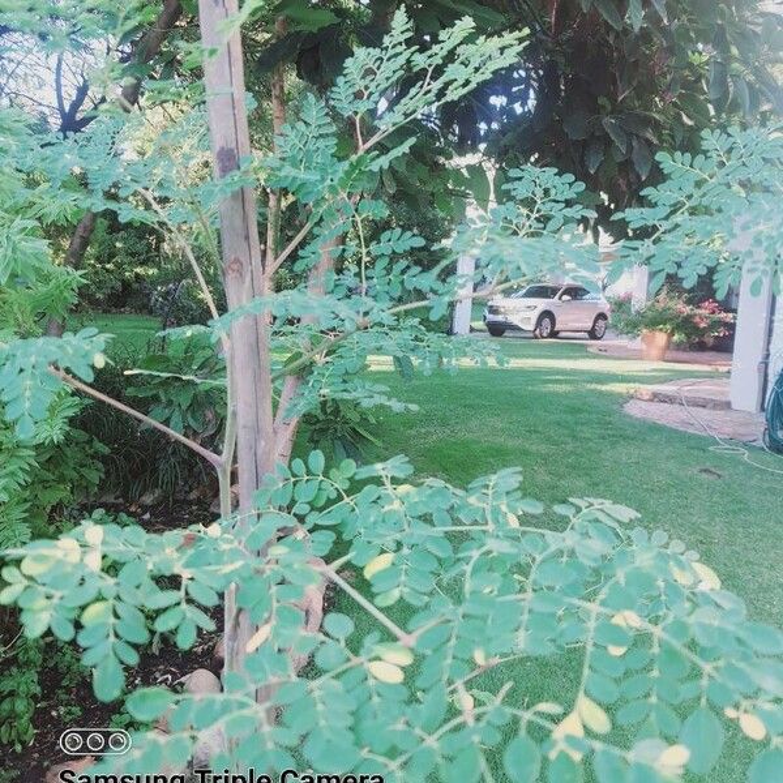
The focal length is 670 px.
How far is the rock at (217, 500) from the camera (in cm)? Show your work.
Opposite edges: (209, 510), (238, 488)
True size ≈ 20.9 cm
Size in the image = √((238 - 209)² + (510 - 488)²) = 36 px
Depth = focal length × true size / size in the image = 670 × 20.9 / 36 = 389.0 cm
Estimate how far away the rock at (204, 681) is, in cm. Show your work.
Opposite edges: (183, 681), (220, 681)
True size ≈ 12.6 cm
Size in the image = 220 - 183 = 37 px
Depth = focal length × true size / size in the image = 670 × 12.6 / 37 = 228.2 cm
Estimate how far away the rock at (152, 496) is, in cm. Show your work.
Opposite edges: (139, 503), (161, 491)
True size ≈ 14.4 cm
Size in the image = √((161 - 139)² + (503 - 491)²) = 25 px
Depth = focal length × true size / size in the image = 670 × 14.4 / 25 = 385.9 cm
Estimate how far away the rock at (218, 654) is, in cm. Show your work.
Opposite edges: (221, 636), (220, 668)
True size ≈ 12.3 cm
Size in the image = √((221 - 220)² + (668 - 636)²) = 32 px
Depth = focal length × true size / size in the image = 670 × 12.3 / 32 = 257.5 cm
